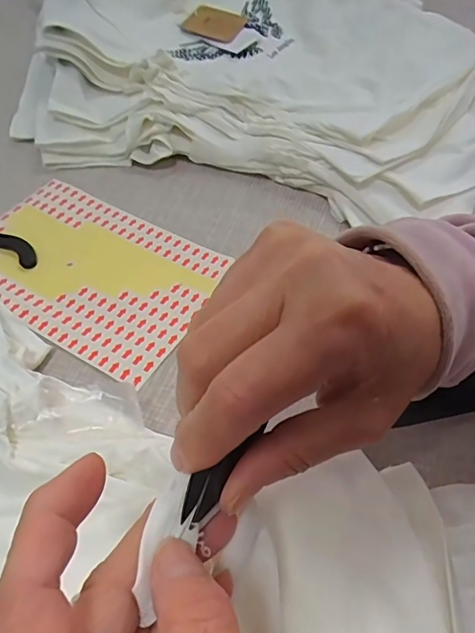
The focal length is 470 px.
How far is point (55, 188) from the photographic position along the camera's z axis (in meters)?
0.427

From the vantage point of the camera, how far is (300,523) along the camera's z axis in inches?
8.76

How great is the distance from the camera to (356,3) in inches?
20.95

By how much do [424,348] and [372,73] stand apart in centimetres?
40.8

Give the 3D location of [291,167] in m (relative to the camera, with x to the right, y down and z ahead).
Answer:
(0.047, -0.125, 0.401)

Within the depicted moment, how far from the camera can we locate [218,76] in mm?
450

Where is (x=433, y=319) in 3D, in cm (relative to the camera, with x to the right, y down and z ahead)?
(7.4, 0.1, 17.1)

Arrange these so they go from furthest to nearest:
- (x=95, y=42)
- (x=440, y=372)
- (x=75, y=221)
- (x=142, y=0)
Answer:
(x=142, y=0)
(x=95, y=42)
(x=75, y=221)
(x=440, y=372)

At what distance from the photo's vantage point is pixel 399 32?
495mm

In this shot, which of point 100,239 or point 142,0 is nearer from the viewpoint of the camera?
point 100,239

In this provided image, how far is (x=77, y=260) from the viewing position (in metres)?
0.377

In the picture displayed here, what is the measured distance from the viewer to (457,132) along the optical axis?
1.287 feet

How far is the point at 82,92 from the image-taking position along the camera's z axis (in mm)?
456

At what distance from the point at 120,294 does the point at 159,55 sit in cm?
24.5

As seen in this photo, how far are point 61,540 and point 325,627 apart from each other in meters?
0.133

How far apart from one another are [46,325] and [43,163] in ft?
0.605

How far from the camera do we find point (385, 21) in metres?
0.513

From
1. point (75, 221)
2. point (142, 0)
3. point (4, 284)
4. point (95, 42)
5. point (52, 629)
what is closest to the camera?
point (52, 629)

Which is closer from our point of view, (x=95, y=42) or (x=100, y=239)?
(x=100, y=239)

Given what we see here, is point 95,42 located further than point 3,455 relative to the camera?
Yes

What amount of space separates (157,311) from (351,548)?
0.201 meters

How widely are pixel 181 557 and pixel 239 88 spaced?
0.408 metres

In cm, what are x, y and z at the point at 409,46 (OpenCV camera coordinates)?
(17.8, -27.5, 47.9)
